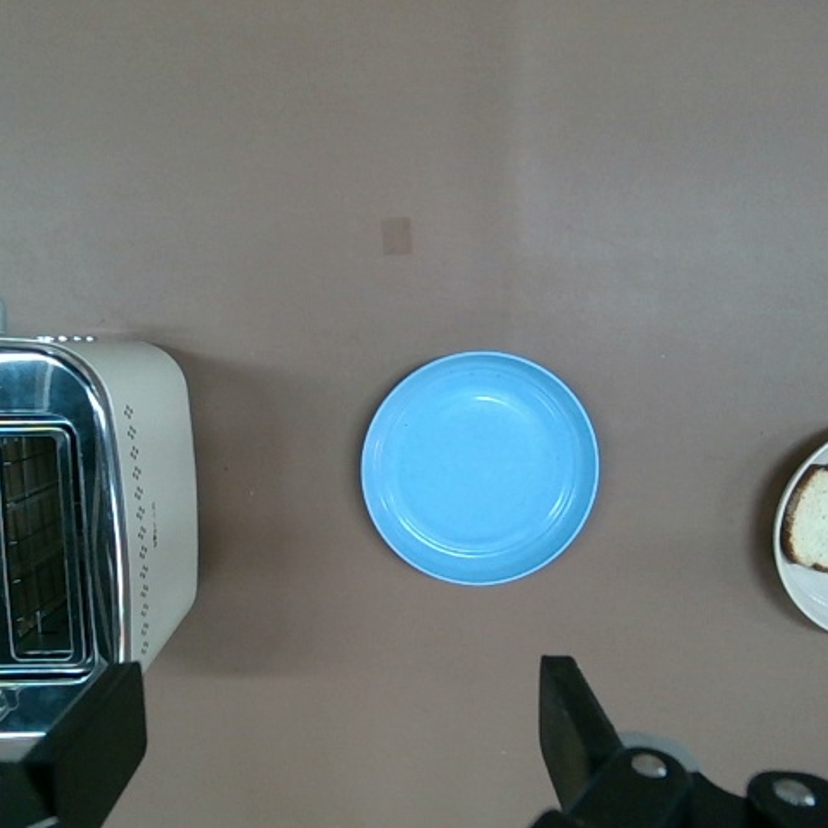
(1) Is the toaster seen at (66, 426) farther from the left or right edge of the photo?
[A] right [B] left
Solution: [A]
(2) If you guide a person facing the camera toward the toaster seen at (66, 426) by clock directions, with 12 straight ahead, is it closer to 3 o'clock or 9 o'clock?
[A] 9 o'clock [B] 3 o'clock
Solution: [B]
